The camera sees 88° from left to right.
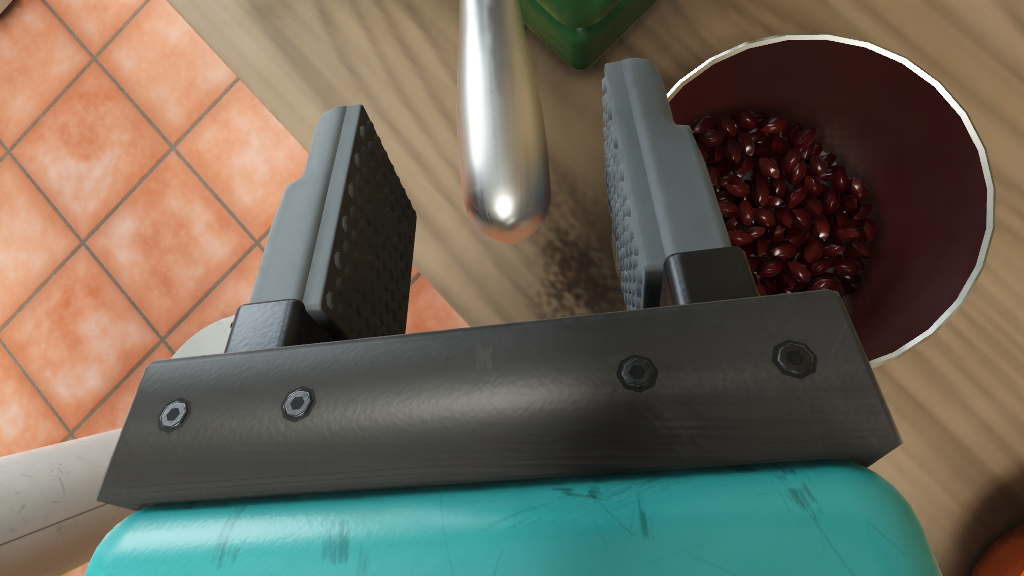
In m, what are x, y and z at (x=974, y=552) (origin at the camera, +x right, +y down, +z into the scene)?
(0.208, 0.119, 0.239)

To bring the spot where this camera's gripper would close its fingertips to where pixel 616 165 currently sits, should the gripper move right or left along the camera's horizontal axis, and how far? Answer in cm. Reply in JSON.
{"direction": "right", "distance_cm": 2.3}

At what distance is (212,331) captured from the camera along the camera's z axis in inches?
46.74

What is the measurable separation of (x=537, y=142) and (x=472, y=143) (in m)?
0.015

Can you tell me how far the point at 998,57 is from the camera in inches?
9.80

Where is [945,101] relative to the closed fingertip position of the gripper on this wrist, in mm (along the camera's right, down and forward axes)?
(148, -29, 51)

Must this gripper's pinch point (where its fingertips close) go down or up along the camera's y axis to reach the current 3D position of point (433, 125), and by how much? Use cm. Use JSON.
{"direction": "up", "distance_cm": 5.4}

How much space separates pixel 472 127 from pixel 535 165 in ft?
0.058

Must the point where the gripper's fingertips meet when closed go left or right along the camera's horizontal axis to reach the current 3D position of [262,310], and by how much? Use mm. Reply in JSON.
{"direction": "left", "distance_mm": 36}

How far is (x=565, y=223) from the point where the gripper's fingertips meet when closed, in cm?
14.9

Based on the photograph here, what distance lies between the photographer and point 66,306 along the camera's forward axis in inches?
50.99

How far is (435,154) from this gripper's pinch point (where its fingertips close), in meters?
0.166

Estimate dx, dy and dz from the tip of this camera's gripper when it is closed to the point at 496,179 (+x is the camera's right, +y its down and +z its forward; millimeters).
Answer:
(0, 8, -6)

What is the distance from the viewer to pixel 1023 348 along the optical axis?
0.241m

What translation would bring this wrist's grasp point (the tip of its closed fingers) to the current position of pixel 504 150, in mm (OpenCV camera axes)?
(2, 1, -5)

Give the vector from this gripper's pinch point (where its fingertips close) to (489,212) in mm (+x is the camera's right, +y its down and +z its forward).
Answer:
(-2, 16, -4)

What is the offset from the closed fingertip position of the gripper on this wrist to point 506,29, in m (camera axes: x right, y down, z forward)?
(0.002, -0.030, 0.003)

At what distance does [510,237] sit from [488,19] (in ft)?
0.177

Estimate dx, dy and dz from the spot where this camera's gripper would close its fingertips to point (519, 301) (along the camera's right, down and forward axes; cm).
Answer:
(0.7, 4.0, 14.7)

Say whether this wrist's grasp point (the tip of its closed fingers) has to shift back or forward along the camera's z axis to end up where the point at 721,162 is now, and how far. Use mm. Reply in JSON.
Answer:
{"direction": "forward", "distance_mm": 124}
